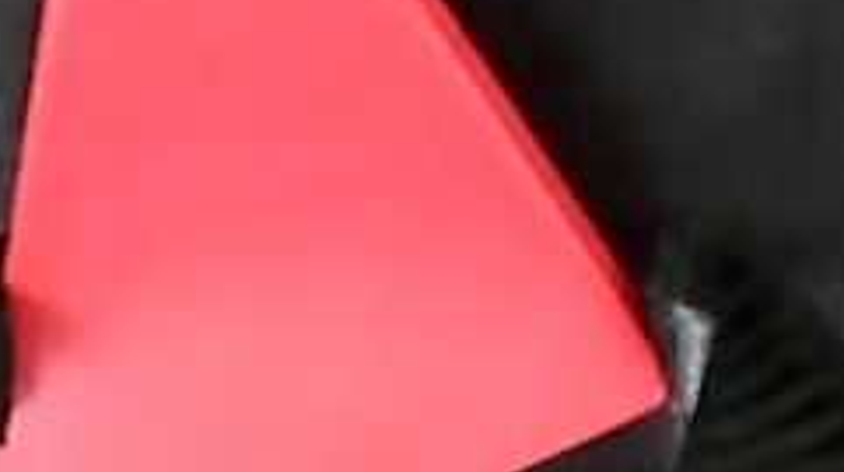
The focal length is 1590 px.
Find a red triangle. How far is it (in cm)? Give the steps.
Pixel: (316, 298)
Edges: (27, 139), (588, 223)
Span in pixels = √((588 - 27)² + (223 - 139)²) = 567 px
Real span ≈ 4.0 cm
Depth = focal length × real span / span in pixels = 1590 × 4.0 / 567 = 11.2 cm
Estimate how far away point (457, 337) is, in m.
0.116
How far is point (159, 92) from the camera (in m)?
0.109
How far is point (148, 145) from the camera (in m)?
0.111
